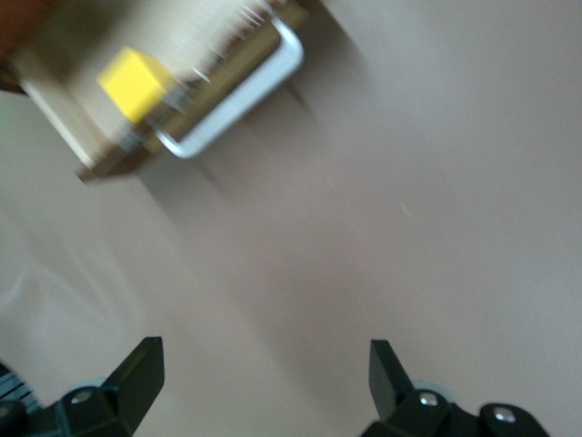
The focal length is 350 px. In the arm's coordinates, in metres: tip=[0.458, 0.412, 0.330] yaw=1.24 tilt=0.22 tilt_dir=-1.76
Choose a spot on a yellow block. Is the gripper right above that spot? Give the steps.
Yellow block: at (136, 81)
Where the gripper would land: (334, 227)
Gap right in the picture ≈ -0.177 m
Gap up in the picture ≈ 0.168 m
Picture right, in the arm's axes = (cos(yaw), sin(yaw)) = (cos(1.24), sin(1.24)) = (0.325, 0.946)
Picture up, in the arm's axes = (-sin(yaw), cos(yaw)) = (-0.946, 0.325)
Move = gap right * picture right + gap up * picture up = -0.177 * (0.325, 0.946) + 0.168 * (-0.946, 0.325) = (-0.216, -0.113) m
Goal = tip + move = (0.458, 0.412) + (-0.216, -0.113) = (0.242, 0.299) m
Length of the move = sqrt((-0.216)^2 + (-0.113)^2) = 0.244 m
Lined up (within 0.02 m)? 0.244 >= 0.02, so no
